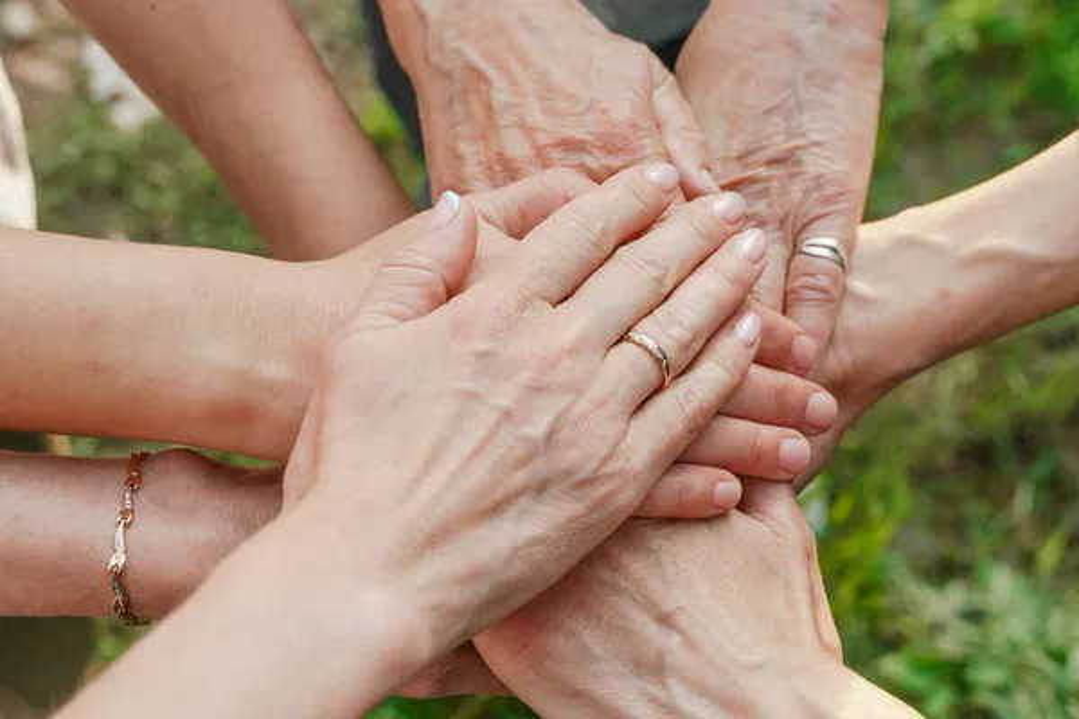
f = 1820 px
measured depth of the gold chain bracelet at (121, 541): 607 millimeters
